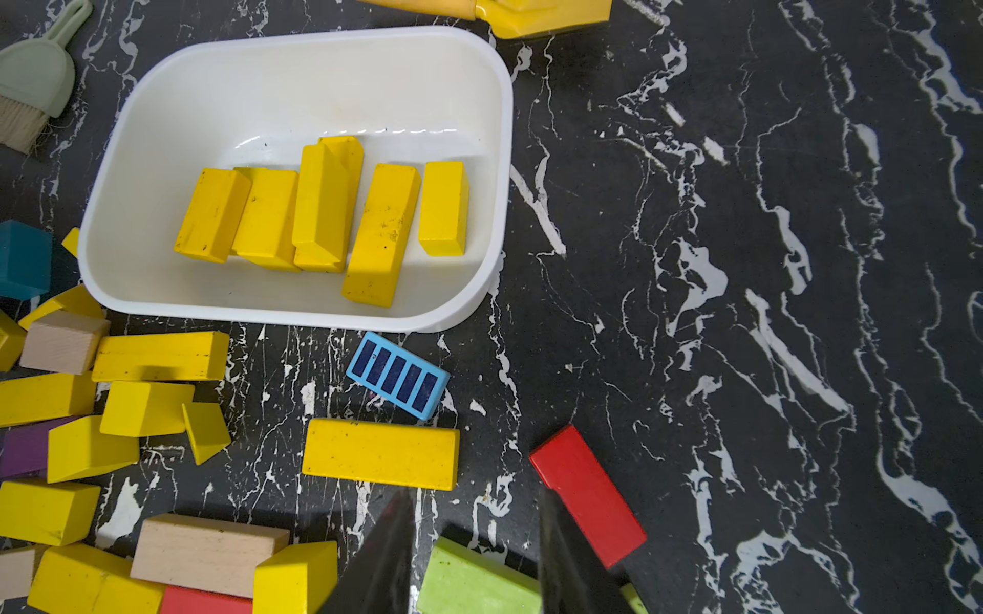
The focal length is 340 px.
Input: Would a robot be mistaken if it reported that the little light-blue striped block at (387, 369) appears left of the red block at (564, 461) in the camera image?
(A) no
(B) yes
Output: (A) no
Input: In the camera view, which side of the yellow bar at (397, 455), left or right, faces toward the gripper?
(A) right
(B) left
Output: (A) right
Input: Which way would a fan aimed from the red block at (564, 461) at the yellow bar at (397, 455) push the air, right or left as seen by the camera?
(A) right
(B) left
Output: (B) left
